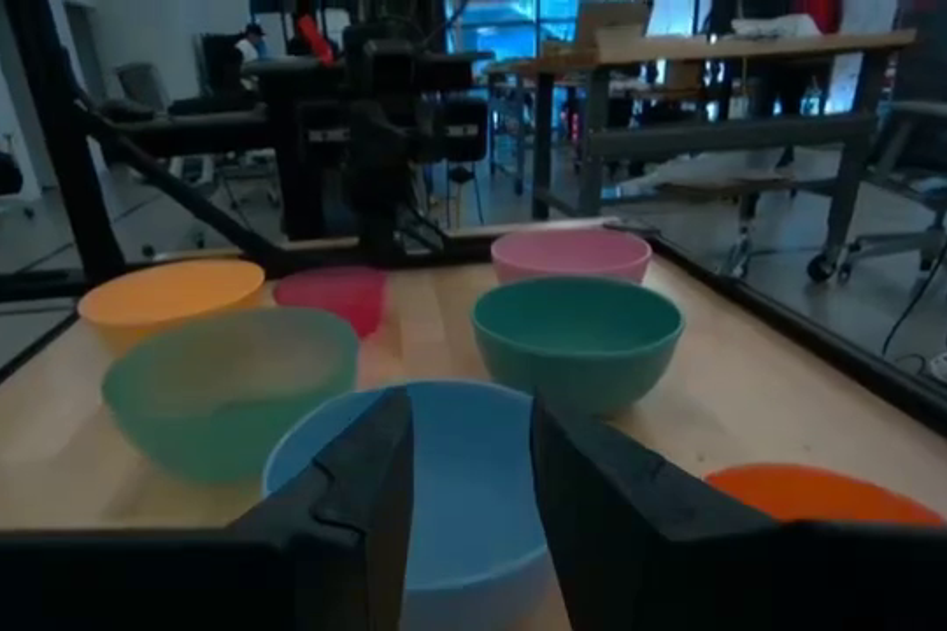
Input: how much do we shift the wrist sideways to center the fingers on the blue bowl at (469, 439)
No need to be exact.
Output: 22 mm right
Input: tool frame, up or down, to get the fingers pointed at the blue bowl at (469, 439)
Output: down
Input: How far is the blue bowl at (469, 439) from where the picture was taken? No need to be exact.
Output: about 323 mm
